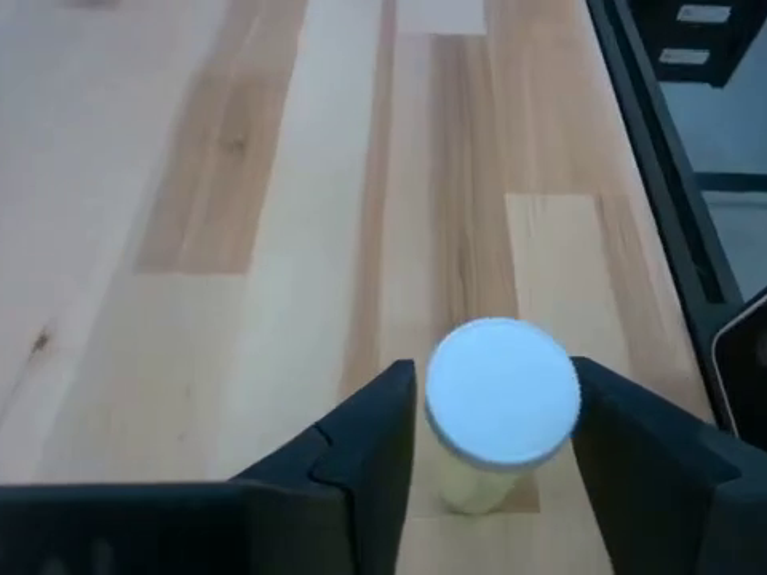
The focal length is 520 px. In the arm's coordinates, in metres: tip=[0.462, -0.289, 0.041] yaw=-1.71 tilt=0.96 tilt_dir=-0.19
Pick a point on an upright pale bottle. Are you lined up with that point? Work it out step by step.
Upright pale bottle: pixel (497, 411)
Going straight down, the gripper lands at: (490, 382)
Gap right in the image ≈ -0.003 m
Gap up in the image ≈ -0.017 m
Image right, in the arm's axes = (cos(yaw), sin(yaw)) = (cos(-1.71), sin(-1.71)) = (-0.139, -0.990)
Image up, in the arm's axes = (-sin(yaw), cos(yaw)) = (0.990, -0.139)
Move = gap right × image right + gap up × image up = -0.003 × (-0.139, -0.990) + (-0.017) × (0.990, -0.139) = (-0.016, 0.005) m
Target = tip + move = (0.462, -0.289) + (-0.016, 0.005) = (0.446, -0.284) m
Length of the move = √((-0.016)² + 0.005²) = 0.017 m
Lined up (within 0.02 m)? 0.017 < 0.02, so yes
